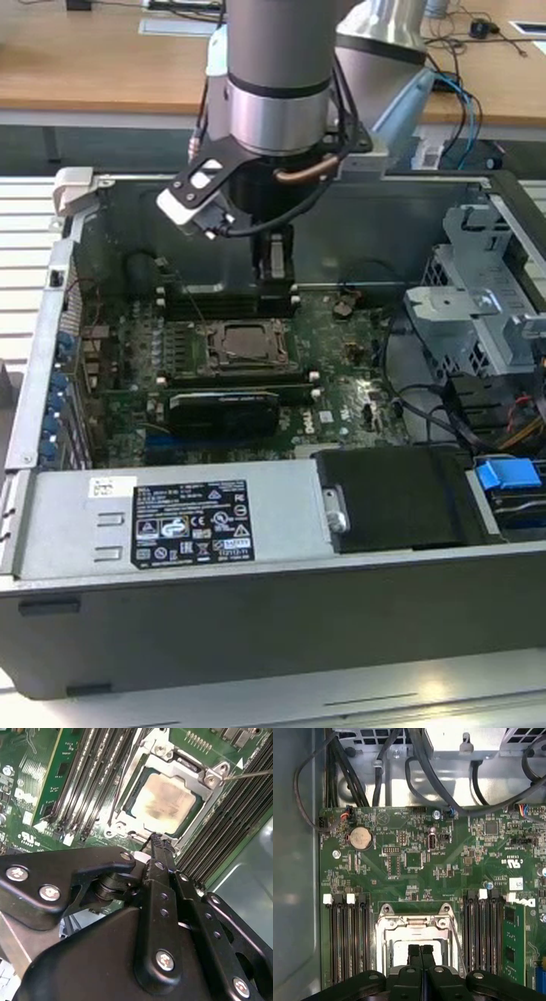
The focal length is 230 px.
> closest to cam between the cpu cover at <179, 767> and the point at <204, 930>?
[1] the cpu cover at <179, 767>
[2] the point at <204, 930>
[2] the point at <204, 930>
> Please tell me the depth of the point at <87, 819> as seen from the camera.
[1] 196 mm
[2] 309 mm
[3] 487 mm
[1] 196 mm
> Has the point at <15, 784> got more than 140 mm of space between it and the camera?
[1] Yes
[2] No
[1] Yes
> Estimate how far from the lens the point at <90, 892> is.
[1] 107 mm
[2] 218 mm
[1] 107 mm
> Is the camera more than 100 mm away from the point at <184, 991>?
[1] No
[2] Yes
[1] No
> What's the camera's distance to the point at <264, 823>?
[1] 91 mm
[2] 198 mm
[2] 198 mm
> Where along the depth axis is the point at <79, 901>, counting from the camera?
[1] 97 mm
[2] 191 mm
[1] 97 mm
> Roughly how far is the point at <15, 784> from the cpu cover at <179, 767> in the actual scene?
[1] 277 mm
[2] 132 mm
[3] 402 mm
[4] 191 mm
[2] 132 mm
